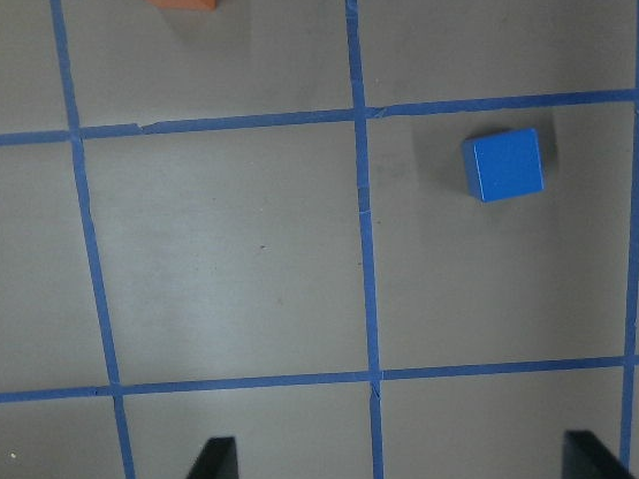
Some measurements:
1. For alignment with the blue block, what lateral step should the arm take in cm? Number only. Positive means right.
9.9
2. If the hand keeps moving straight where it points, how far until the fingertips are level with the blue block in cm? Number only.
26.5
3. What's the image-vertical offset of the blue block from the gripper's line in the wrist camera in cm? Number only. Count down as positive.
-10.5
